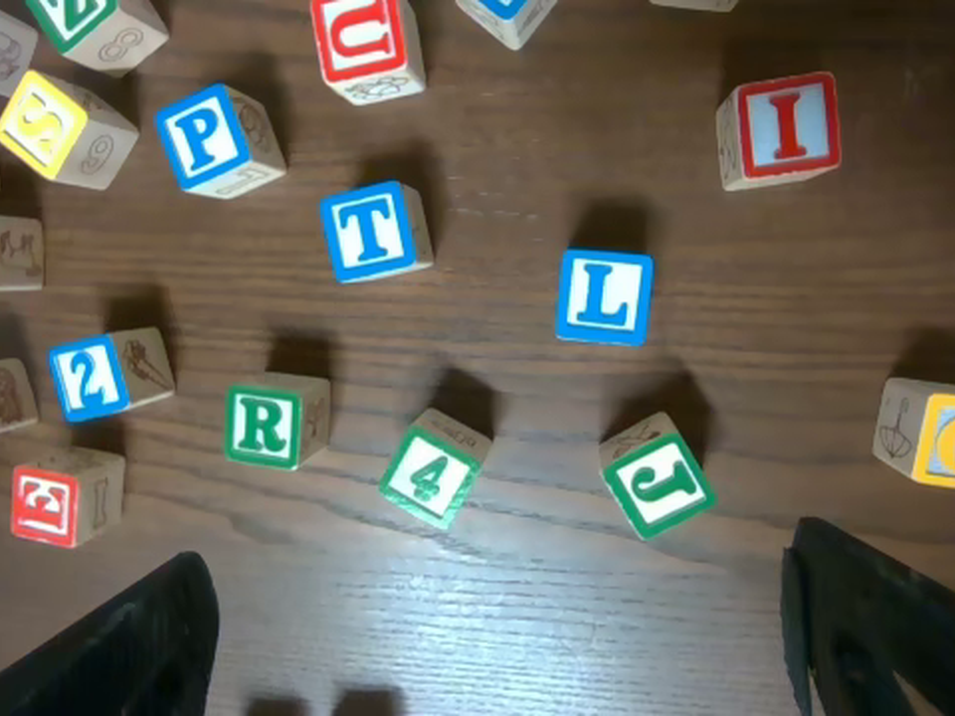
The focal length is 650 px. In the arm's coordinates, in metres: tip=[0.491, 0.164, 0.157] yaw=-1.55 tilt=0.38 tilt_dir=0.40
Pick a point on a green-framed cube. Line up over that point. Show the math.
Green-framed cube: at (277, 404)
Going straight down, the gripper lands at: (543, 413)
Error right in the picture ≈ -0.097 m
Error up in the picture ≈ 0.005 m
Picture right, in the arm's axes = (cos(yaw), sin(yaw)) = (cos(-1.55), sin(-1.55)) = (0.021, -1.000)
Picture up, in the arm's axes = (-sin(yaw), cos(yaw)) = (1.000, 0.021)
Move = error right × picture right + error up × picture up = -0.097 × (0.021, -1.000) + 0.005 × (1.000, 0.021) = (0.003, 0.097) m
Target = tip + move = (0.491, 0.164) + (0.003, 0.097) = (0.494, 0.261) m
Distance to move = √(0.003² + 0.097²) = 0.097 m
Lined up already (within 0.02 m)? 0.097 ≥ 0.02, so no
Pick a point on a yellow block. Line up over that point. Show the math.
Yellow block: at (42, 120)
Going straight down, the gripper lands at: (543, 413)
Error right in the picture ≈ -0.186 m
Error up in the picture ≈ 0.109 m
Picture right, in the arm's axes = (cos(yaw), sin(yaw)) = (cos(-1.55), sin(-1.55)) = (0.021, -1.000)
Picture up, in the arm's axes = (-sin(yaw), cos(yaw)) = (1.000, 0.021)
Move = error right × picture right + error up × picture up = -0.186 × (0.021, -1.000) + 0.109 × (1.000, 0.021) = (0.105, 0.188) m
Target = tip + move = (0.491, 0.164) + (0.105, 0.188) = (0.596, 0.352) m
Distance to move = √(0.105² + 0.188²) = 0.215 m
Lined up already (within 0.02 m)? 0.215 ≥ 0.02, so no
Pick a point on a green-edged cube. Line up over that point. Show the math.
Green-edged cube: at (653, 474)
Going straight down, the gripper lands at: (543, 413)
Error right in the picture ≈ 0.040 m
Error up in the picture ≈ -0.016 m
Picture right, in the arm's axes = (cos(yaw), sin(yaw)) = (cos(-1.55), sin(-1.55)) = (0.021, -1.000)
Picture up, in the arm's axes = (-sin(yaw), cos(yaw)) = (1.000, 0.021)
Move = error right × picture right + error up × picture up = 0.040 × (0.021, -1.000) + (-0.016) × (1.000, 0.021) = (-0.015, -0.040) m
Target = tip + move = (0.491, 0.164) + (-0.015, -0.040) = (0.476, 0.124) m
Distance to move = √((-0.015)² + (-0.040)²) = 0.043 m
Lined up already (within 0.02 m)? 0.043 ≥ 0.02, so no
